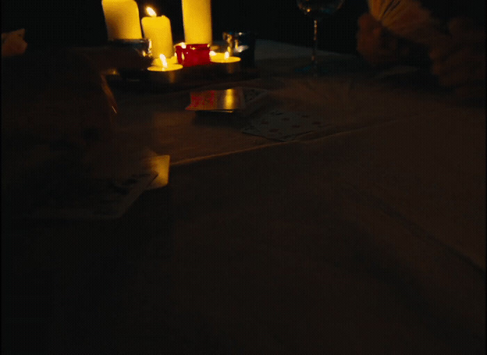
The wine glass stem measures 7 millimeters across.
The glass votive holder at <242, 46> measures 48 millimeters across.
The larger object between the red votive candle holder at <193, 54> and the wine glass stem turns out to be the wine glass stem.
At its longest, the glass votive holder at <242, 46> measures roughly 71 millimeters.
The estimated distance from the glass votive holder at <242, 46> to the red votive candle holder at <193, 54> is 98 millimeters.
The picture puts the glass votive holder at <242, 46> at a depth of 935 millimeters.
